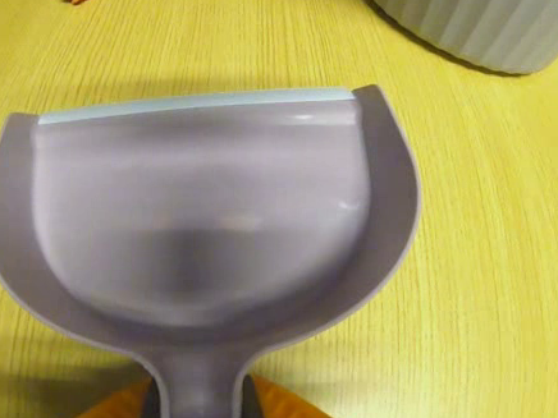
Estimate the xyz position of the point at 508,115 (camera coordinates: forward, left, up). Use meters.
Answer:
(0.253, -0.167, 0.073)

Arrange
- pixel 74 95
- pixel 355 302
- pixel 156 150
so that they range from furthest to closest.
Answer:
1. pixel 74 95
2. pixel 156 150
3. pixel 355 302

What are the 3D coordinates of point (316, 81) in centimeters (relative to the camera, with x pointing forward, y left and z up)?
(25.0, -2.7, 9.2)

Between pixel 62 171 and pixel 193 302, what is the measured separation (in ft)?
0.31

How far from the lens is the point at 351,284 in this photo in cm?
15.7

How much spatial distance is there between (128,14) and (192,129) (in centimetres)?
17.3

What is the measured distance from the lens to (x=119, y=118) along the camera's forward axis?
0.17m

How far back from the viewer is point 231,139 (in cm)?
18.5

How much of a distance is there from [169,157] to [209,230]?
4.3 centimetres

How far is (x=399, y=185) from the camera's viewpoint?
0.17 meters

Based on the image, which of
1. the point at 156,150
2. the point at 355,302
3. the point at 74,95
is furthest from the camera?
the point at 74,95

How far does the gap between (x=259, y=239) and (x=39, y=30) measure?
0.27m

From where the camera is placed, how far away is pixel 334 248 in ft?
0.58

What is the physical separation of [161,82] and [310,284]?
17.0cm

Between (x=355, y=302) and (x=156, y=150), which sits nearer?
(x=355, y=302)

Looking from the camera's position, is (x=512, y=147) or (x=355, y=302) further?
(x=512, y=147)

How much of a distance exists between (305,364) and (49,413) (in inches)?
5.05

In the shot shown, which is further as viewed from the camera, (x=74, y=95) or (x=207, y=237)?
(x=74, y=95)

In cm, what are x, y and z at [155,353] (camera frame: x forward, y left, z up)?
(13.0, 4.1, -5.8)

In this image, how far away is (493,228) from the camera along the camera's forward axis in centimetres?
21.6

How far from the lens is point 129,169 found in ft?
0.59

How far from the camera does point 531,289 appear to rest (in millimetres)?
201

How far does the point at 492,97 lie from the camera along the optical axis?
259 millimetres
